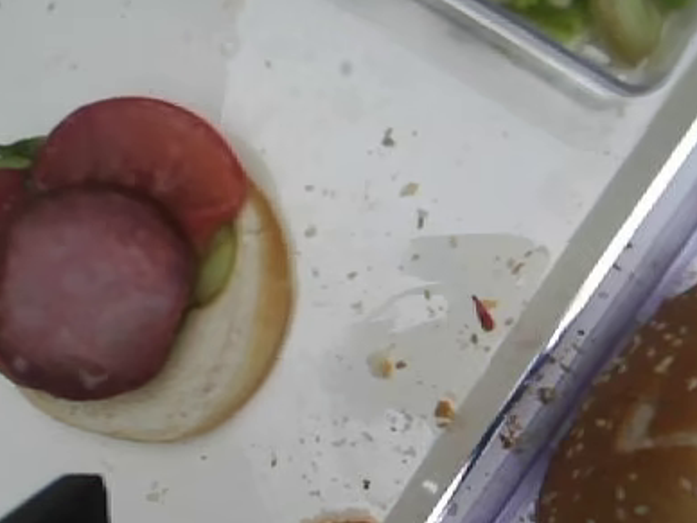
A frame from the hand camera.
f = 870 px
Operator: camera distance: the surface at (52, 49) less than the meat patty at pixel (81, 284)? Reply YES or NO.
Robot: NO.
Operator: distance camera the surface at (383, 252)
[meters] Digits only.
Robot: 0.256
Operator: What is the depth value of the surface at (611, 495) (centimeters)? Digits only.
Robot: 17.2
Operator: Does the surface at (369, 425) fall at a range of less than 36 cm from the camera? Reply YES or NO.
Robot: YES.
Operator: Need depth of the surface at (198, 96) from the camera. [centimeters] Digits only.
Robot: 26.5
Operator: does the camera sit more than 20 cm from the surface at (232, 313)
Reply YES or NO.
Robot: YES.
